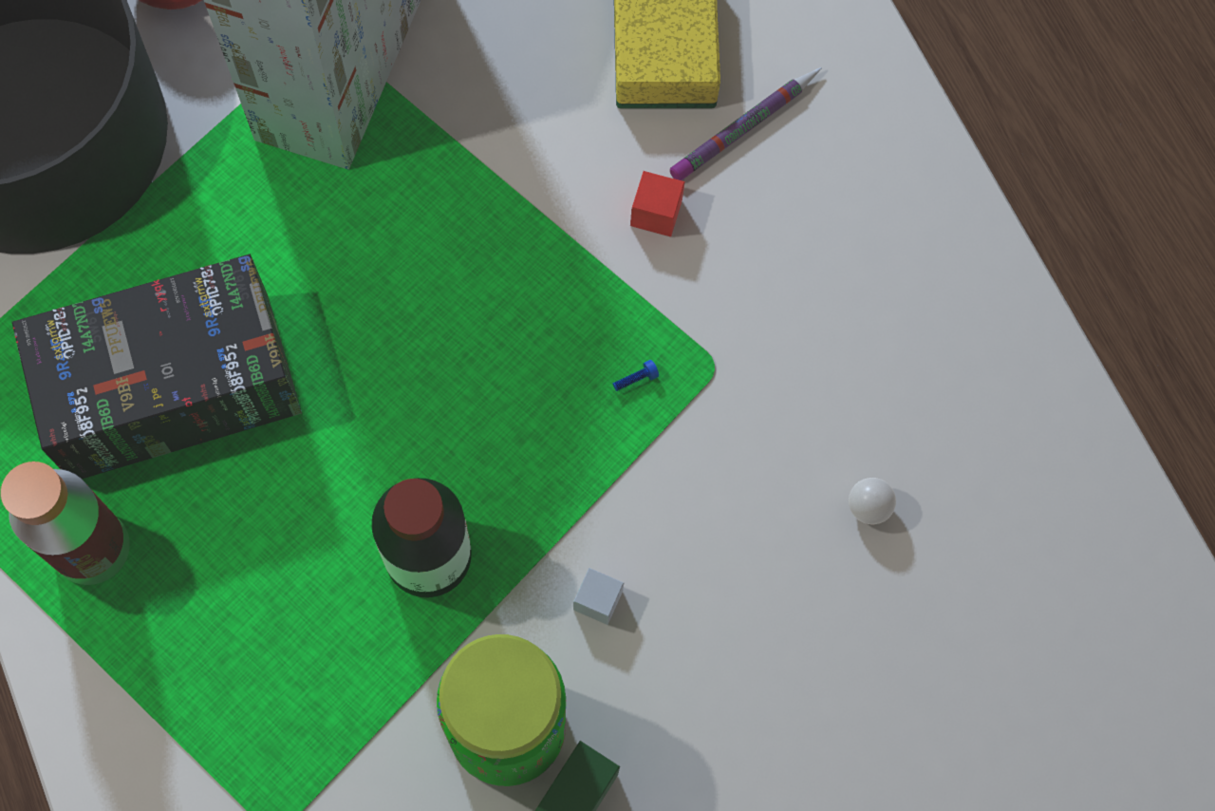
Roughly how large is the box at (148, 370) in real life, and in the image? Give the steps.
Physical span ≈ 14.0 cm
Endpoints: (31, 404), (279, 334)
Apparent span = sqrt((279 - 31)^2 + (404 - 334)^2) = 258 px
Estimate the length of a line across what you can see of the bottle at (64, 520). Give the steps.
Physical span ≈ 4.2 cm
Endpoints: (34, 551), (93, 492)
Apparent span = sqrt((93 - 34)^2 + (551 - 492)^2) = 83 px
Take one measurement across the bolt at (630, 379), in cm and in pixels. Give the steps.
Physical span ≈ 2.8 cm
Endpoints: (614, 388), (656, 367)
Apparent span = sqrt((656 - 614)^2 + (388 - 367)^2) = 47 px
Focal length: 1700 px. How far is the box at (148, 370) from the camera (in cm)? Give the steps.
Distance = focal length * physical span / apparent span = 1700 * 14.0 / 258 = 92.2 cm
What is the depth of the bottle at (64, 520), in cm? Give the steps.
Distance = focal length * physical span / apparent span = 1700 * 4.2 / 83 = 86.0 cm
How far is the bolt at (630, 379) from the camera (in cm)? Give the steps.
Distance = focal length * physical span / apparent span = 1700 * 2.8 / 47 = 101.3 cm
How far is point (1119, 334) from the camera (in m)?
2.056
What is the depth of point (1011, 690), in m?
0.958
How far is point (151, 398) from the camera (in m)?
0.935
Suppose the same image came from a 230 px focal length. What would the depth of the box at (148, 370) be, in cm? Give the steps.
Distance = focal length * physical span / apparent span = 230 * 14.0 / 258 = 12.5 cm
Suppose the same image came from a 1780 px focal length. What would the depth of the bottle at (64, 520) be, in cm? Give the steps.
Distance = focal length * physical span / apparent span = 1780 * 4.2 / 83 = 90.1 cm
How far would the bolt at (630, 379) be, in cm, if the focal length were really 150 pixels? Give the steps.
Distance = focal length * physical span / apparent span = 150 * 2.8 / 47 = 8.9 cm
